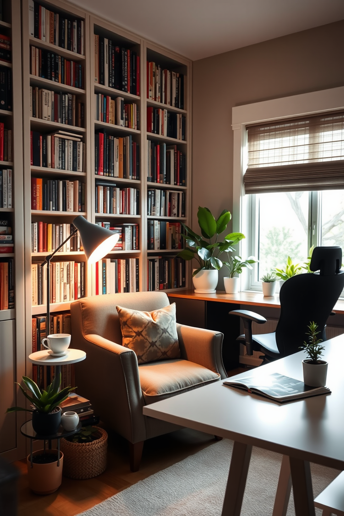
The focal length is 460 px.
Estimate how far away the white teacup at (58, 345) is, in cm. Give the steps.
Endpoints: (41, 341), (70, 341)
Actual size ≈ 16.1 cm
Size in pixels = 70 - 41 = 29 px
Distance = focal length · actual size / size in pixels = 460 · 16.1 / 29 = 255.4 cm
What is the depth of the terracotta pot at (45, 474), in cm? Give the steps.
Endpoints: (46, 449), (46, 494)
Actual size ≈ 22.5 cm
Size in pixels = 494 - 449 = 45 px
Distance = focal length · actual size / size in pixels = 460 · 22.5 / 45 = 230.0 cm
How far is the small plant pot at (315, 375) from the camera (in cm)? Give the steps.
Endpoints: (319, 359), (319, 387)
Actual size ≈ 8.9 cm
Size in pixels = 387 - 359 = 28 px
Distance = focal length · actual size / size in pixels = 460 · 8.9 / 28 = 146.2 cm
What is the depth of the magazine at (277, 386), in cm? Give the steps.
Endpoints: (223, 382), (330, 392)
Actual size ≈ 34.6 cm
Size in pixels = √((330 - 223)² + (392 - 382)²) = 107 px
Distance = focal length · actual size / size in pixels = 460 · 34.6 / 107 = 148.7 cm
